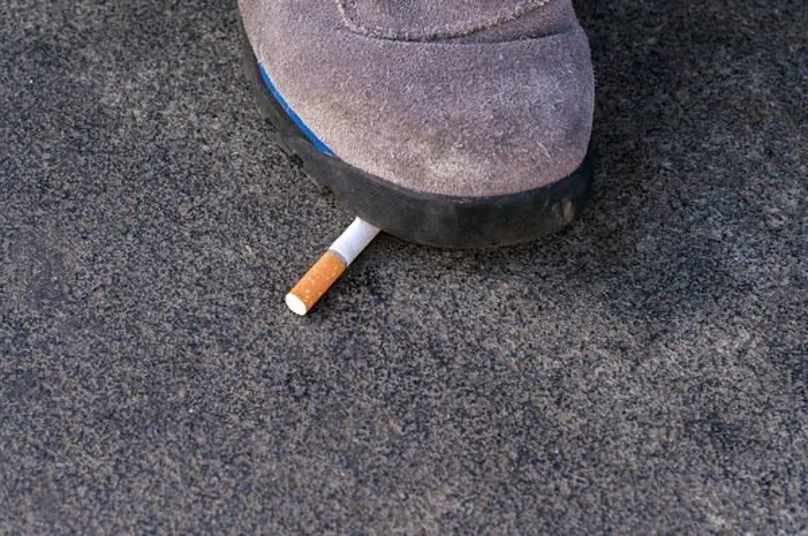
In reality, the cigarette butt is 0.8cm wide.
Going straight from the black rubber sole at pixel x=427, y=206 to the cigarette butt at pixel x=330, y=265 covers 3.7cm.
